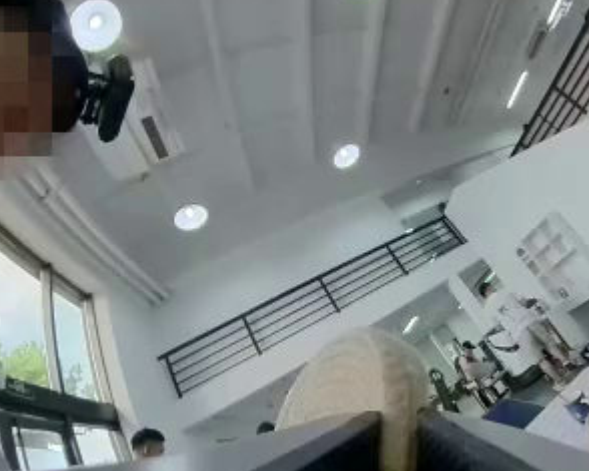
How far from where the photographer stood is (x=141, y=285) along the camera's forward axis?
16.459 ft

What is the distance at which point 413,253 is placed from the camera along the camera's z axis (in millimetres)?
5429

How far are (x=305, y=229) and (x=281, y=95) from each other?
2.417 m

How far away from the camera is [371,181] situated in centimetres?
634.0

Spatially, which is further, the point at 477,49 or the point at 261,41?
the point at 477,49

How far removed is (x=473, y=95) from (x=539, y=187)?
13.537ft

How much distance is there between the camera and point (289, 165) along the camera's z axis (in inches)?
244.76

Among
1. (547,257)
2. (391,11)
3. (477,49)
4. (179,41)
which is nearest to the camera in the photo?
(547,257)

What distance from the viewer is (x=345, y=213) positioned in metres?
6.030

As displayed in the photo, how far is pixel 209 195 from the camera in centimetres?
591.1

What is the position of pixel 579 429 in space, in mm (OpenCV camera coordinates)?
(787, 581, 516)

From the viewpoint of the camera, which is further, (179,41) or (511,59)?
(511,59)

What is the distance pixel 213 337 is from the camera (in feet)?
16.566

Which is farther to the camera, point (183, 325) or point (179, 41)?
point (183, 325)

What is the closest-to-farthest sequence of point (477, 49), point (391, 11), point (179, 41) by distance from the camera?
point (179, 41) < point (391, 11) < point (477, 49)

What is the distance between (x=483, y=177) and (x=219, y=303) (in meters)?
4.936

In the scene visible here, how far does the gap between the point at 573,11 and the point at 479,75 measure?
274.4 centimetres

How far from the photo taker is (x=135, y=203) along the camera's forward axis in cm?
538.3

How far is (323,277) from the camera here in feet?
17.472

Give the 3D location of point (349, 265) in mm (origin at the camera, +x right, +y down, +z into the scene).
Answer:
(961, 535, 5403)

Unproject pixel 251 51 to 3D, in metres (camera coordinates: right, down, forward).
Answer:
(-0.766, -2.700, 4.413)

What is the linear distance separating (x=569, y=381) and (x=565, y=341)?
1.063 meters

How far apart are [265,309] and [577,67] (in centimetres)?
661.7
